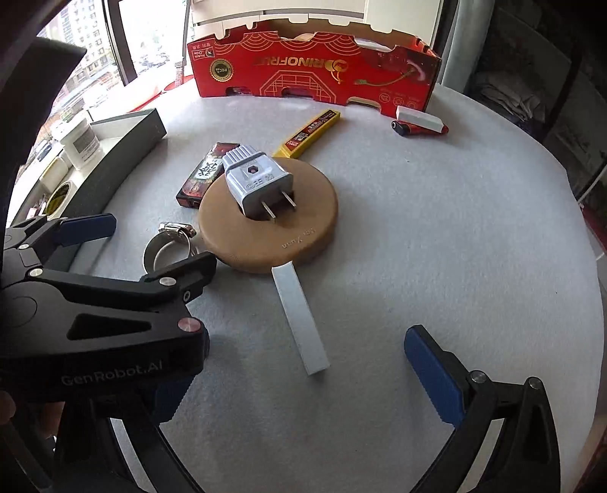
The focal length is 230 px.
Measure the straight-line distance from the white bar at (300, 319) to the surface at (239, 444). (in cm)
7.4 cm.
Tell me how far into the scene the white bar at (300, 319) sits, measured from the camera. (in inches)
3.7 in.
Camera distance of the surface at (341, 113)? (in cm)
21.0 cm.
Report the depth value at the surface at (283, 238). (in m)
0.118 m.
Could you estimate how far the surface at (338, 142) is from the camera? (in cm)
18.3 cm.
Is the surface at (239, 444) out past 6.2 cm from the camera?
Yes.
